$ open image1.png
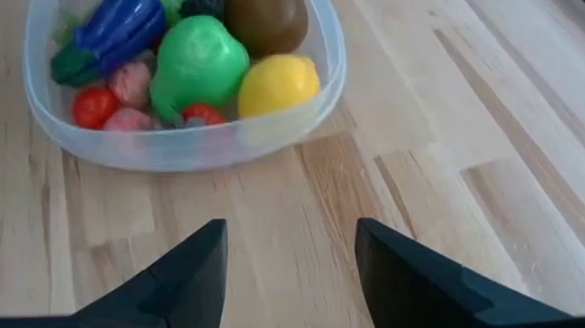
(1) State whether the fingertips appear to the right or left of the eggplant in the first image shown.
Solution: right
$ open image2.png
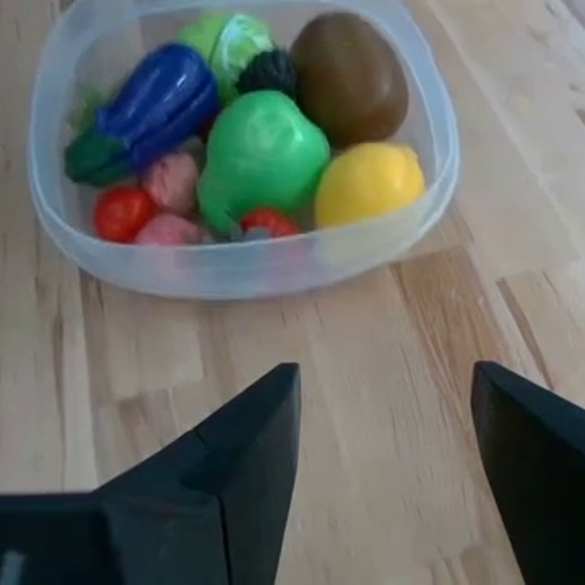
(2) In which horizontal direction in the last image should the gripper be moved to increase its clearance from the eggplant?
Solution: right
